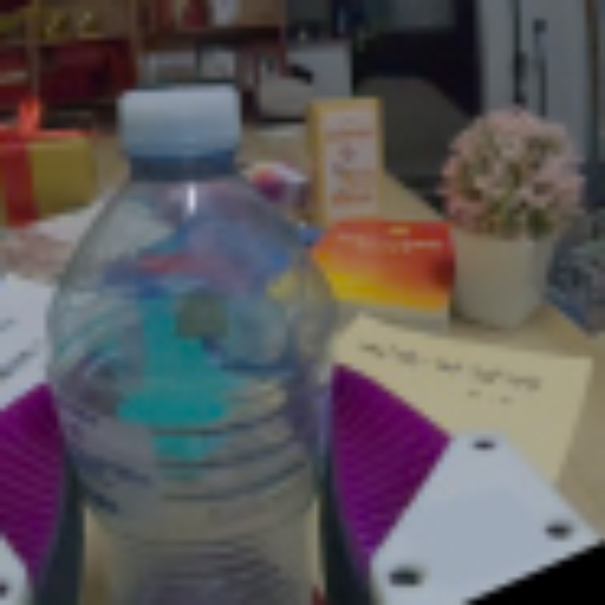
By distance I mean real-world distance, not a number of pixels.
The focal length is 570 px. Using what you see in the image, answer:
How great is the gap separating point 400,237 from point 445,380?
0.774 feet

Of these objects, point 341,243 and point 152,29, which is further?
point 152,29

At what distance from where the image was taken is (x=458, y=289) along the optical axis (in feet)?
1.507

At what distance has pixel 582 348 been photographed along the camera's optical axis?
1.371ft

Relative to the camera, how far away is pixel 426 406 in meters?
0.345

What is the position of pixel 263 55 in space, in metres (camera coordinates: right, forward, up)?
(-0.195, 2.940, 1.360)

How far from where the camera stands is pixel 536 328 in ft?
1.475

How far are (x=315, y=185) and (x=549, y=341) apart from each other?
14.55 inches

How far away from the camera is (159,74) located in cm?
293.8

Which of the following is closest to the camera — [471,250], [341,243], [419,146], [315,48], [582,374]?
[582,374]

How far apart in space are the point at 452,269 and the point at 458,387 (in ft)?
0.530

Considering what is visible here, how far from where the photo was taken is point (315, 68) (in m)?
3.069

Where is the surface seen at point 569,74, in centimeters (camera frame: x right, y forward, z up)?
(189.0, 335.6, 138.7)

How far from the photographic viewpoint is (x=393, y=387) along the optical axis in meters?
0.365

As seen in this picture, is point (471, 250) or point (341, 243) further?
point (341, 243)

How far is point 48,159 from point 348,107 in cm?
38.8

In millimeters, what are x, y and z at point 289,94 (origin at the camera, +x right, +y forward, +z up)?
(-50, 2680, 1019)

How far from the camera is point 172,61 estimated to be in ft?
9.573

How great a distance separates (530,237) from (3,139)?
64.9cm

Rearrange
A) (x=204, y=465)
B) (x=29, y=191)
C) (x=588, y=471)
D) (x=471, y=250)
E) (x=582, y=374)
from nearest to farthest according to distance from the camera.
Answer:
(x=204, y=465)
(x=588, y=471)
(x=582, y=374)
(x=471, y=250)
(x=29, y=191)

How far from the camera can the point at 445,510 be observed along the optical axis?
9.2cm

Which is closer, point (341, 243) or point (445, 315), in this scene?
point (445, 315)

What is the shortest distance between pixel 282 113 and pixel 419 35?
1167 mm
